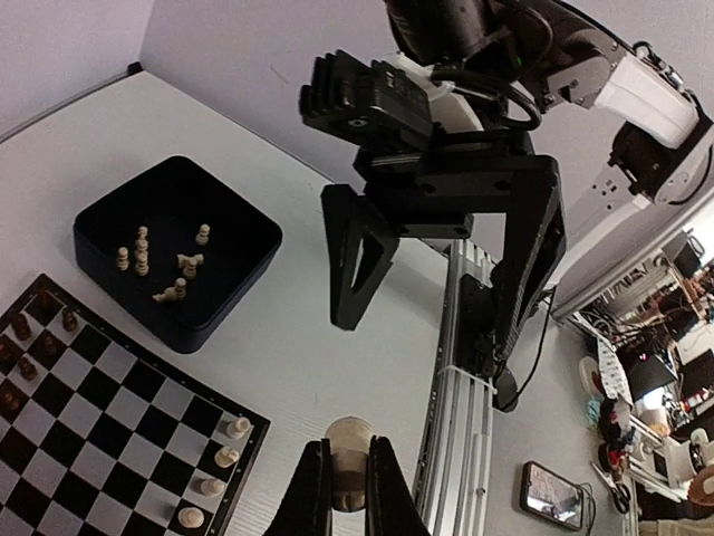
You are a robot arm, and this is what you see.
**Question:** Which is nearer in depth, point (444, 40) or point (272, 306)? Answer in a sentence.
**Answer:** Of the two, point (444, 40) and point (272, 306), the one nearest the camera is point (444, 40).

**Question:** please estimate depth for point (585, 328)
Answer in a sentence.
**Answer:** The range from the camera to point (585, 328) is 0.780 m.

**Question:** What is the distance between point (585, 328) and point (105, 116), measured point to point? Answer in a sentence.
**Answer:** Point (585, 328) and point (105, 116) sit about 1.071 m from each other.

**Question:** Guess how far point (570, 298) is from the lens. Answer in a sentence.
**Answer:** Point (570, 298) lies at roughly 0.727 m from the camera.

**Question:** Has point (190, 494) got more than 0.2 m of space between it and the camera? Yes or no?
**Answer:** yes

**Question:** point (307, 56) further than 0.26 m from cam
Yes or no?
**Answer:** yes

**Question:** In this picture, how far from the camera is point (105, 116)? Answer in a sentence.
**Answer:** The distance from the camera to point (105, 116) is 0.491 m.

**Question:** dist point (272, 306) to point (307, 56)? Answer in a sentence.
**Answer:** The Euclidean distance from point (272, 306) to point (307, 56) measures 0.410 m.

